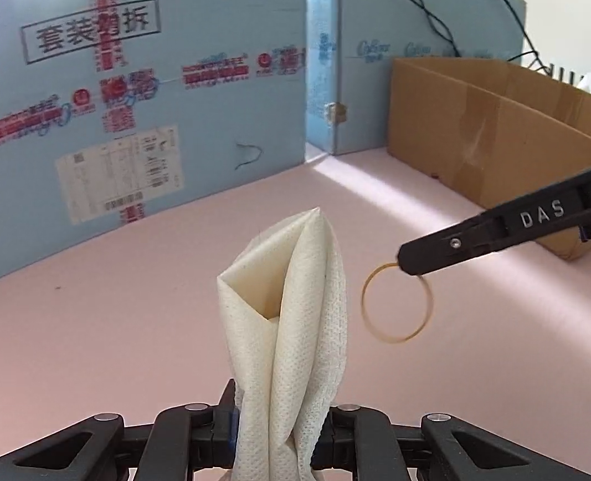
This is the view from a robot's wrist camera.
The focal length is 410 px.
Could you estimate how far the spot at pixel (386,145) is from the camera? approx. 60.3 cm
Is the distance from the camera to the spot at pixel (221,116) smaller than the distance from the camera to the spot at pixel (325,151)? yes
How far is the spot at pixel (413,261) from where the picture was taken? approx. 21.2 cm
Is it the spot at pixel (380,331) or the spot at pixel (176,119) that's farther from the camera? the spot at pixel (176,119)
